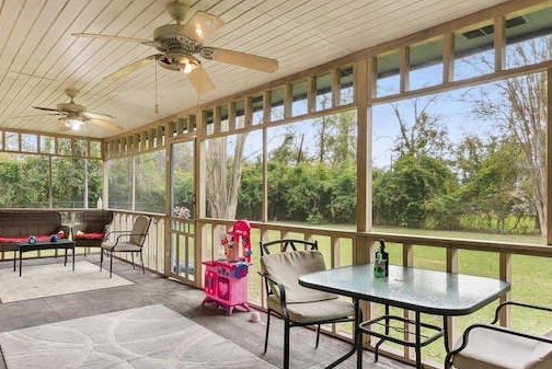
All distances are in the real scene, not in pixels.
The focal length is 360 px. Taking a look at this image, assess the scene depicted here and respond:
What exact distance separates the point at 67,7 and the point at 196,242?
3.36m

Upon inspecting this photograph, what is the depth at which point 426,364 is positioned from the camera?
2.83m

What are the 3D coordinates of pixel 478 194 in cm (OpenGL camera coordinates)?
(202, -11, -381)

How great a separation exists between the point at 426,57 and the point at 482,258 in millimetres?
1692

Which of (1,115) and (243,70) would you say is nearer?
(243,70)

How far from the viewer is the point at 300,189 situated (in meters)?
5.62

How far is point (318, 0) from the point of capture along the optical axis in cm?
250

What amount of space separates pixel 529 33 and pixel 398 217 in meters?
2.14

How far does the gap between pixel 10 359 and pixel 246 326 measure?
6.60 feet

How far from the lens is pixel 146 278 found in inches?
221

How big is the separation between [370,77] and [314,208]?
7.68 feet

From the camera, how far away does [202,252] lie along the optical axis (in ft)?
16.8

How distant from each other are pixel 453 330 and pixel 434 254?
82 cm

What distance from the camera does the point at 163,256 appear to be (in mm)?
6155

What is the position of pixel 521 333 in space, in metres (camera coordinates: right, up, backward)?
(1.13, -0.69, -1.73)

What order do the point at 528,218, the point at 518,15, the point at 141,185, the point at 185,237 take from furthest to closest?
the point at 141,185
the point at 185,237
the point at 528,218
the point at 518,15

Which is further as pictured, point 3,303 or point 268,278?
point 3,303

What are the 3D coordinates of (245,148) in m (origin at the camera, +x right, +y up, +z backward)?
(-0.53, 0.61, -6.22)

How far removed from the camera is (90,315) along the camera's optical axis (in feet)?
12.2

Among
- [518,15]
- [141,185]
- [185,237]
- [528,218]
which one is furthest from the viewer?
[141,185]

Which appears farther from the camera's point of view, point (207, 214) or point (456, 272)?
point (207, 214)

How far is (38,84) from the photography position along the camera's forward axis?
4.23 m

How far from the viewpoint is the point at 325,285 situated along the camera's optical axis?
2258mm
